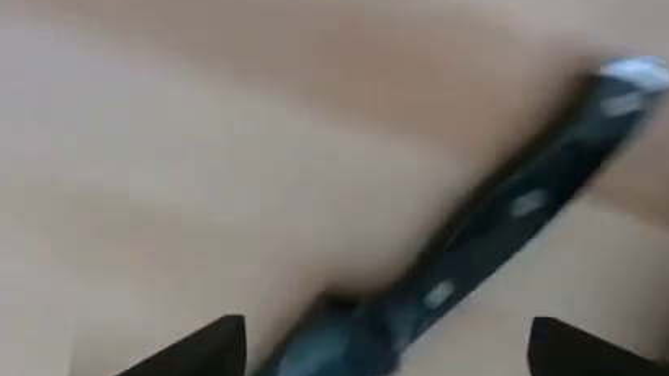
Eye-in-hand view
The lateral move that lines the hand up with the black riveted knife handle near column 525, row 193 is 4.2 centimeters to the right.
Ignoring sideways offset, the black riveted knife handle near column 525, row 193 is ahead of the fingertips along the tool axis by 5.1 centimeters.
